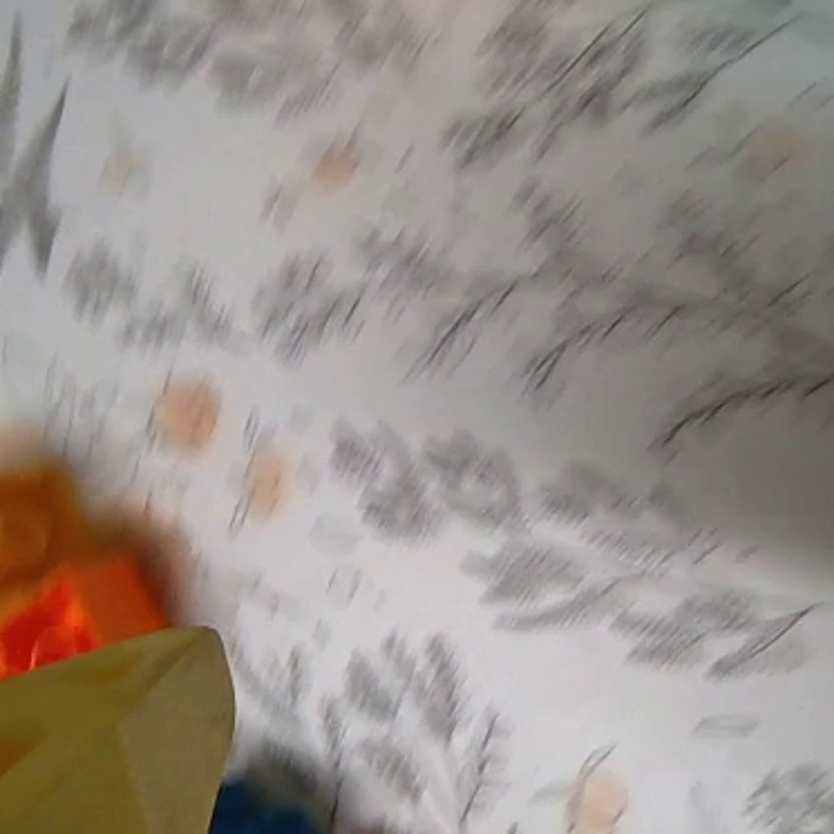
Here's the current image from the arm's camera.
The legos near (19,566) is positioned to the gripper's left.
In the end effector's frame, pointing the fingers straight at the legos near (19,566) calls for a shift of 11.5 cm to the left and 5.8 cm down.
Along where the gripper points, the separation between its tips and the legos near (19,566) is 8.5 cm.
